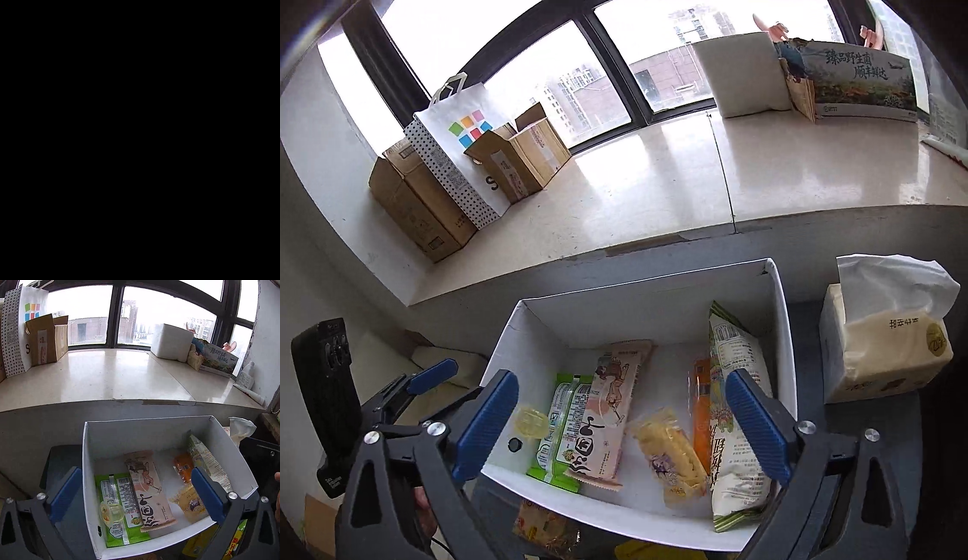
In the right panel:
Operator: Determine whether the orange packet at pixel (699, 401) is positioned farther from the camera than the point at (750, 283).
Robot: Yes.
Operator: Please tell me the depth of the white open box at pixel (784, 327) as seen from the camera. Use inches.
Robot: Maybe 6 inches.
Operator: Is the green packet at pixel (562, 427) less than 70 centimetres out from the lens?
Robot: Yes.
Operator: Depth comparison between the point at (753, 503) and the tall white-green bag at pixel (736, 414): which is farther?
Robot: The point at (753, 503) is the farther one.
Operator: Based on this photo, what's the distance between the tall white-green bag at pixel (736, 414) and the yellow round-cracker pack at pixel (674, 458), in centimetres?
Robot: My estimate is 13 centimetres.
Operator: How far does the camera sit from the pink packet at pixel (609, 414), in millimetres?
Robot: 268 millimetres, roughly.
